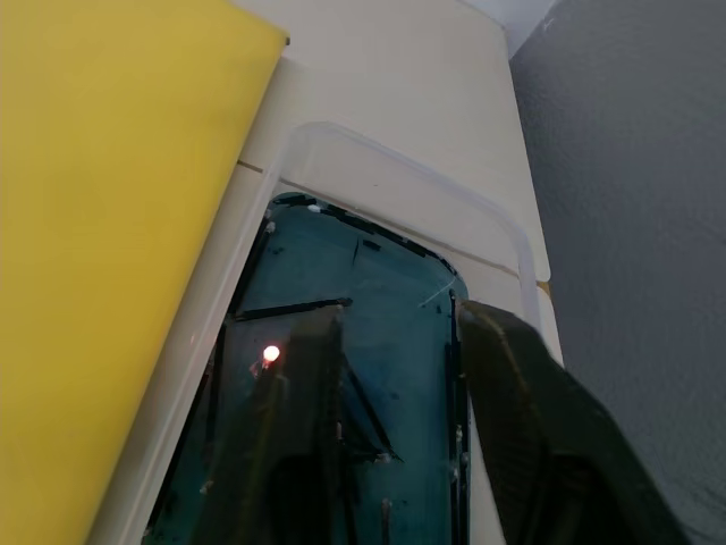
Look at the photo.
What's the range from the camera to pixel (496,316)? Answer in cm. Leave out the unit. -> 8.6
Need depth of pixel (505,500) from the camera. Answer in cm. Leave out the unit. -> 7.4
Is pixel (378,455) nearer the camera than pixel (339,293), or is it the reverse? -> pixel (378,455)
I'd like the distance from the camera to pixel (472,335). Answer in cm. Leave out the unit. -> 9.0
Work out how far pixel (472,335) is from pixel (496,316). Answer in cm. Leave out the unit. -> 0.7
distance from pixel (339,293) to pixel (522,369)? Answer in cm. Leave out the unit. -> 14.9
